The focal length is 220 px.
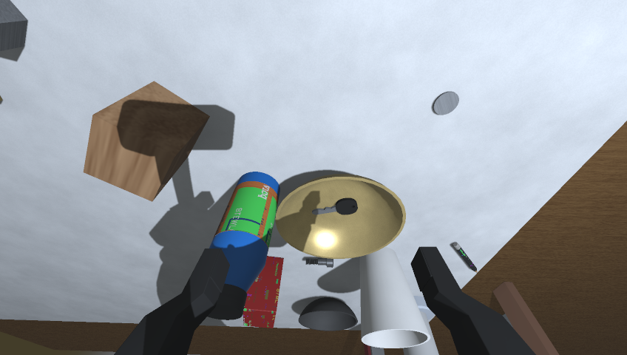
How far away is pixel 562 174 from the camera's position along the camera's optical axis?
22.3 centimetres

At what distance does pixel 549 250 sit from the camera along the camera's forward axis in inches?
58.57

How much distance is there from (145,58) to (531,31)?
270mm

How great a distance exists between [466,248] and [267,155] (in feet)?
0.989

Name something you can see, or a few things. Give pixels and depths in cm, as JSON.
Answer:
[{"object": "cup", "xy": [388, 304], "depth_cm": 25.0}, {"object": "coin", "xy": [446, 103], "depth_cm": 17.7}, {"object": "box", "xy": [264, 295], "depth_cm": 29.5}, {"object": "bottle", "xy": [245, 239], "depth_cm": 17.1}, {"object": "key", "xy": [339, 207], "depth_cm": 25.2}, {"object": "block", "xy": [143, 140], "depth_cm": 13.8}]

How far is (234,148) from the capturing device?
213mm

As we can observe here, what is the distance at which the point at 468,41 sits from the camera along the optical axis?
15.1 cm

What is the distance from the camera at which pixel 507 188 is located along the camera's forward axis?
237 mm

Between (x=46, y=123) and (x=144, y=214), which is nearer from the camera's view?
(x=46, y=123)

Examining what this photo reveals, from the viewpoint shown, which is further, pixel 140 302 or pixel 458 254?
pixel 140 302

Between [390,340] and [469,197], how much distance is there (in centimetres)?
20.2

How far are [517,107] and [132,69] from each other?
1.001 ft

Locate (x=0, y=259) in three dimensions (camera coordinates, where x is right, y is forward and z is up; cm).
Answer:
(-52.0, 36.8, -13.6)

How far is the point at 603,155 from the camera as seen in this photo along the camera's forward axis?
3.277ft

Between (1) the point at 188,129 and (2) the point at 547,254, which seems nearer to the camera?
(1) the point at 188,129

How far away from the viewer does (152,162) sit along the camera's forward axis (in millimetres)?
149

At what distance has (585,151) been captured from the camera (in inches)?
8.08

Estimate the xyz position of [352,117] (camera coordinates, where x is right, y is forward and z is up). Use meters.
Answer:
(0.033, 0.189, 0.051)
